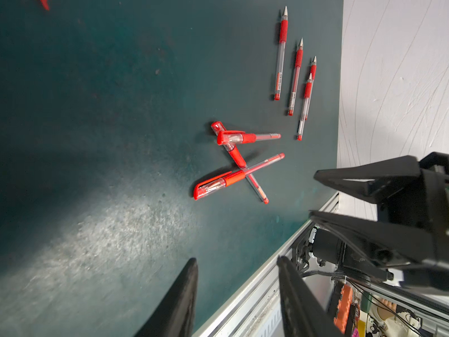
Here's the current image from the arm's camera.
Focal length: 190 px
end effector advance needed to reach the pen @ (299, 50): 322 mm
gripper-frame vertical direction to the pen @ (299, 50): up
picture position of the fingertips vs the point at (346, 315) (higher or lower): higher
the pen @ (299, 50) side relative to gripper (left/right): right
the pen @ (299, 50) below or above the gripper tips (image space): above
